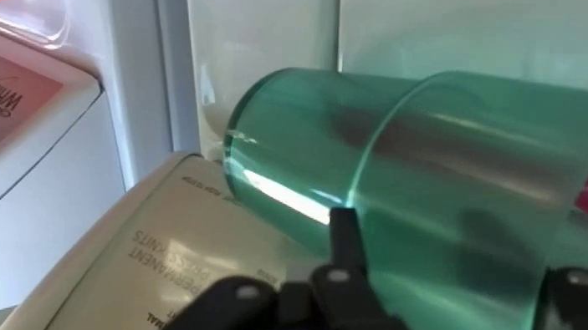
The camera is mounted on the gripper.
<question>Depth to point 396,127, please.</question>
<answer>approximately 165 millimeters</answer>
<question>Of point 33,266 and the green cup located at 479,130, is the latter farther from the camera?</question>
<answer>no</answer>
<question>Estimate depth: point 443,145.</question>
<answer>approximately 154 millimeters</answer>
